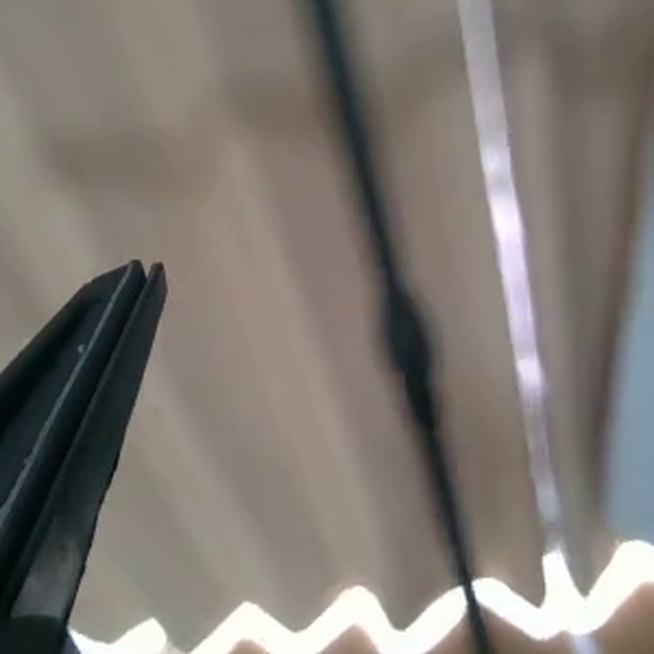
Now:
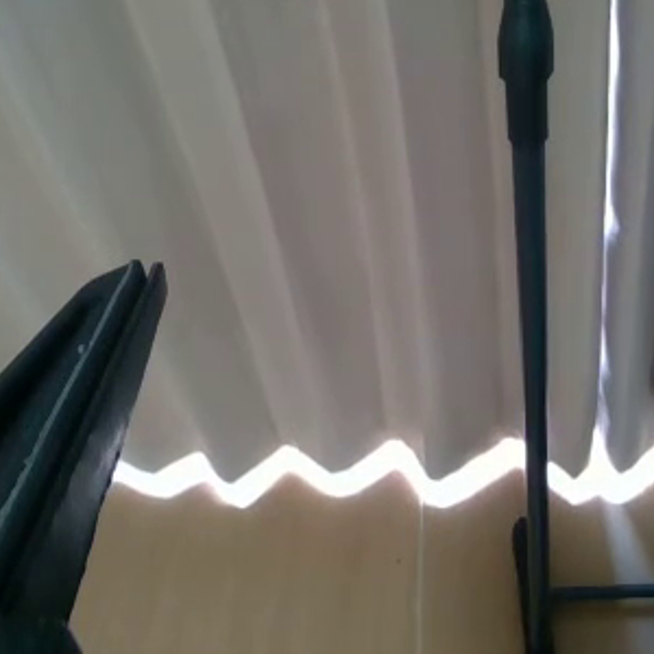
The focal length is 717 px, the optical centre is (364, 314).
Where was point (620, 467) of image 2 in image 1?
[582, 590]
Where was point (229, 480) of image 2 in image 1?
[184, 650]
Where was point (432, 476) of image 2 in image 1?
[396, 626]
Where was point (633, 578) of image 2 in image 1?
out of view
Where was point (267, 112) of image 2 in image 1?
[167, 311]
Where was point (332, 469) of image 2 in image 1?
[292, 630]
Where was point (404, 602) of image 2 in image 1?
out of view
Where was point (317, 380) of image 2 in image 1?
[259, 547]
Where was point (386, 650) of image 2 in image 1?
out of view
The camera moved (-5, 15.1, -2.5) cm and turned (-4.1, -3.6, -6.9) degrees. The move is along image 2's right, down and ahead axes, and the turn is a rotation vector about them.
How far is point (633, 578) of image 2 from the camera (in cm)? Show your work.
Same point in image 1: out of view, so can't triangulate
Depth ≈ 101.4 cm
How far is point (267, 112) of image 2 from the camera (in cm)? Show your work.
Same point in image 1: (167, 311)
Lens distortion: small
Without the rotation = (167, 311) rotated by (4.1, 3.6, 6.9) degrees = (219, 239)
Shift in y = 239 - 112 = 127 px
Pixels from centre = 239 - 314 = -75 px
Depth = (focal length · move down - pixels from centre · move ahead) / shift = (717 · 15.1 - (-75) · (-2.5)) / 127 = (10826.7 - 187.5) / 127 = 10639.2 / 127 = 83.8 cm
